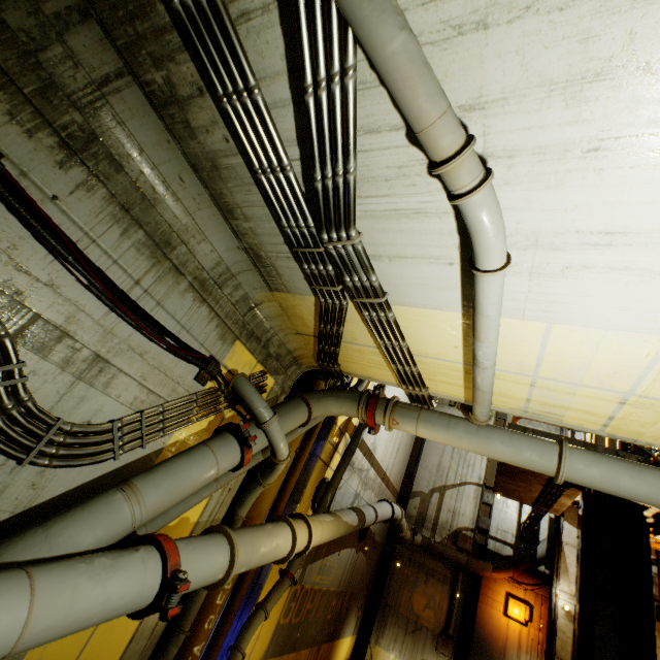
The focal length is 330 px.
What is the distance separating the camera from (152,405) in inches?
157

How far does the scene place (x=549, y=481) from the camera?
901 centimetres

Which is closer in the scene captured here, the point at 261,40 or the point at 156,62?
the point at 261,40

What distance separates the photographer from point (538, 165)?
86.0 inches

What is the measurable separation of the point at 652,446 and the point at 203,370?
19.2 ft

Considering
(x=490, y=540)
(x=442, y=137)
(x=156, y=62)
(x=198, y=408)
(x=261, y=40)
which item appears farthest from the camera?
(x=490, y=540)

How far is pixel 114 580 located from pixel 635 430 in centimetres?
567

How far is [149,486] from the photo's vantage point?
3393 millimetres

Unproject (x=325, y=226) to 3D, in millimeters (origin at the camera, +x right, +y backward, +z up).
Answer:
(-45, -3234, 1016)

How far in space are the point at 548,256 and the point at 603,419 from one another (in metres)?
2.76

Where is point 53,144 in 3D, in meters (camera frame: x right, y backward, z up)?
(-2.38, -2.84, 1.59)

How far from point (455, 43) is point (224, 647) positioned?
9.25 m

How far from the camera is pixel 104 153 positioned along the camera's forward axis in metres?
3.18

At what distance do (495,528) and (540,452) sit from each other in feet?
38.8

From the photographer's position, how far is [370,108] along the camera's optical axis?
233cm

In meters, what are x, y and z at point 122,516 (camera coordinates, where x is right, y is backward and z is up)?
(-1.95, -3.10, -1.75)

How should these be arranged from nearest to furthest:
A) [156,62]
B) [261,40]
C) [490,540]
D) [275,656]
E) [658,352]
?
1. [261,40]
2. [156,62]
3. [658,352]
4. [275,656]
5. [490,540]

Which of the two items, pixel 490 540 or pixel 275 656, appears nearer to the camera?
pixel 275 656

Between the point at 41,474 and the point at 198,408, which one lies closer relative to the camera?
the point at 41,474

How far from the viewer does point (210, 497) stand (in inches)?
199

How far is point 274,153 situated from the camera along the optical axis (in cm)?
283

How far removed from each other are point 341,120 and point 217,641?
8.08 meters

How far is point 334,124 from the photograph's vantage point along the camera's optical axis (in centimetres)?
237
